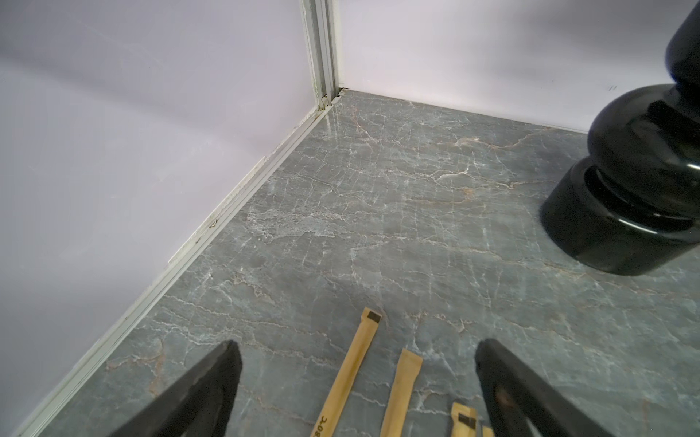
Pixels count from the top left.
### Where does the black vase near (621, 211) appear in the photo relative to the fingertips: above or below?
above

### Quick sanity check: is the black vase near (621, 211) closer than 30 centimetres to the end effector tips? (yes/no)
yes

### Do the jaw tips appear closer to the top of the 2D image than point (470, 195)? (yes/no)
no

